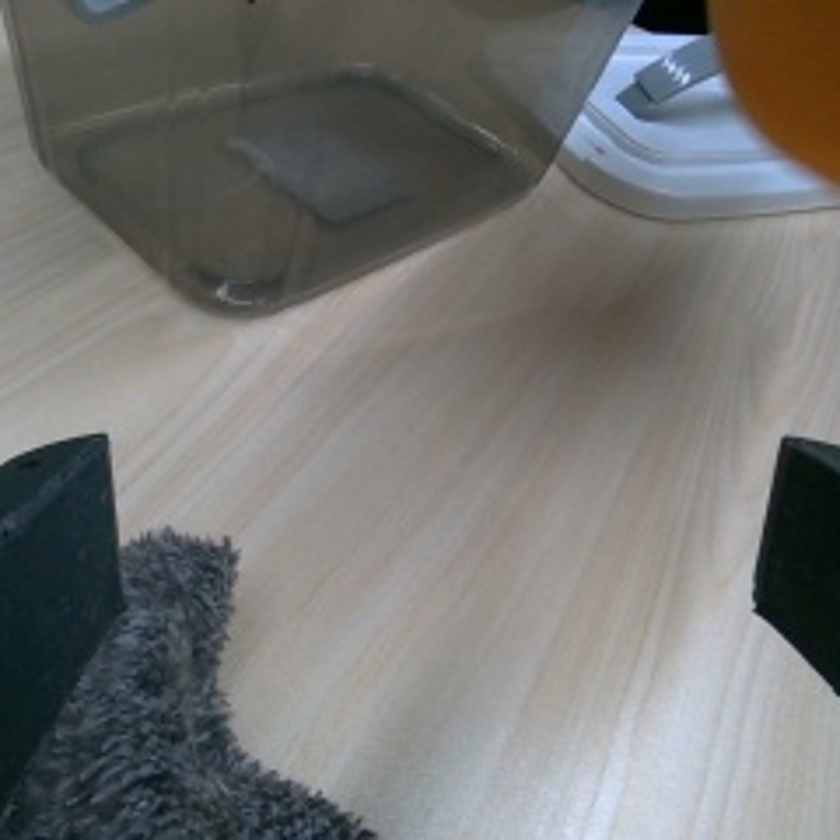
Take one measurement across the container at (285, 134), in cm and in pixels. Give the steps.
Real span ≈ 20.6 cm
Edge pixels: (40, 157), (554, 157)
Span in pixels = 554 - 40 = 514 px
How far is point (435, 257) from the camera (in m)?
0.297
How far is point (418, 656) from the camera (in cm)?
18.6
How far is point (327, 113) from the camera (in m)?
0.203
